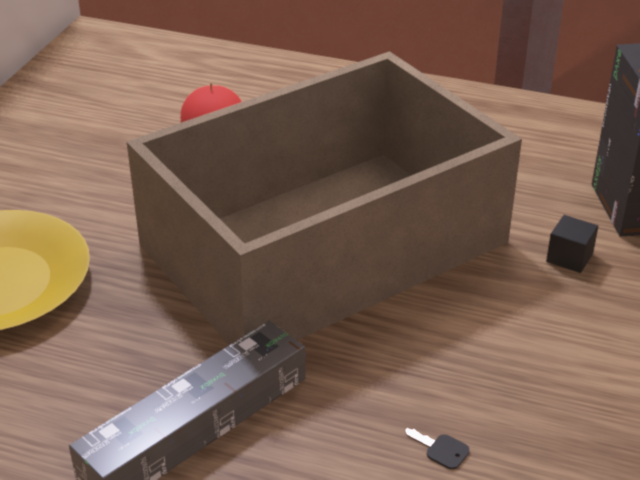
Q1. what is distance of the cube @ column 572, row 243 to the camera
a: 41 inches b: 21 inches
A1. a

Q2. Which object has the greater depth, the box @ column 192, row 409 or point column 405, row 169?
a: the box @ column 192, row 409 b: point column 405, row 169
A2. b

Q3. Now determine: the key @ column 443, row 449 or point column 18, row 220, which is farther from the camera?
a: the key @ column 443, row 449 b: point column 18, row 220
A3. b

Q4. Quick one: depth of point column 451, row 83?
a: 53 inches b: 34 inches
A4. a

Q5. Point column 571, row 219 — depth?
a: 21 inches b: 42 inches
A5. b

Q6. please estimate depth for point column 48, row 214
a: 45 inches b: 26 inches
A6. a

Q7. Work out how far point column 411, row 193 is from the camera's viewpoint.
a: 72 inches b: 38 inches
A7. b

